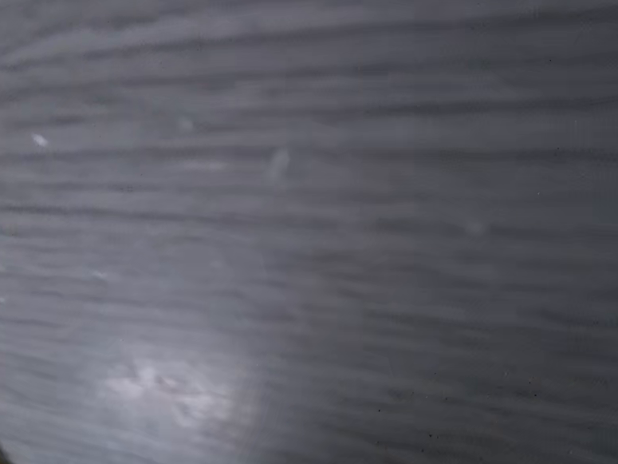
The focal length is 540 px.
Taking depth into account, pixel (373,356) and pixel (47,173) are 5.0 cm apart.
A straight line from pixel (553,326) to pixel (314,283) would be 2.5 cm long.
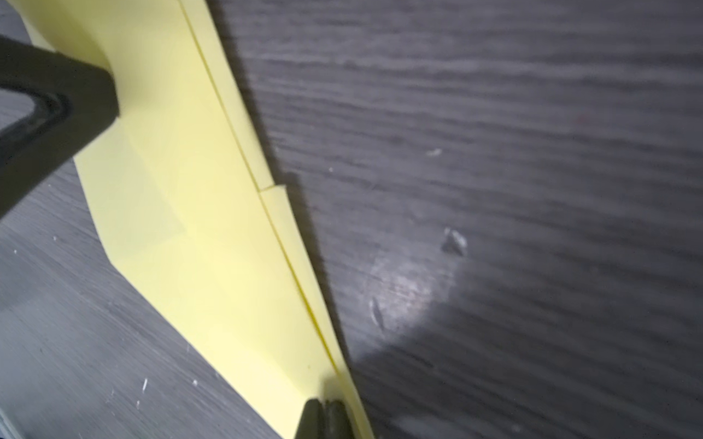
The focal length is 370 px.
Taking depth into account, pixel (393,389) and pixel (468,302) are 2.9 cm apart.
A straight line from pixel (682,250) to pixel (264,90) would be 7.7 cm long.
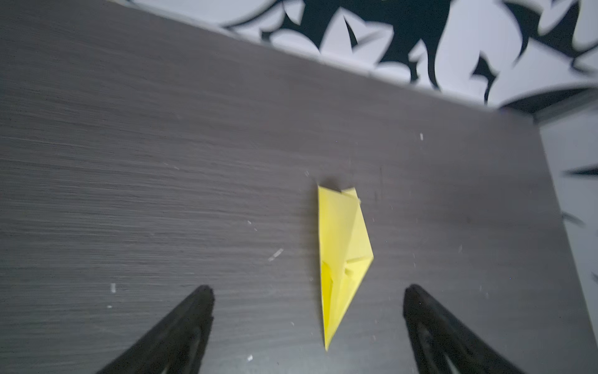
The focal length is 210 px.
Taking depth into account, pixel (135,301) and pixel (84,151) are 18.5 cm apart.
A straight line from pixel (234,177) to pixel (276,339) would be 20.9 cm long.
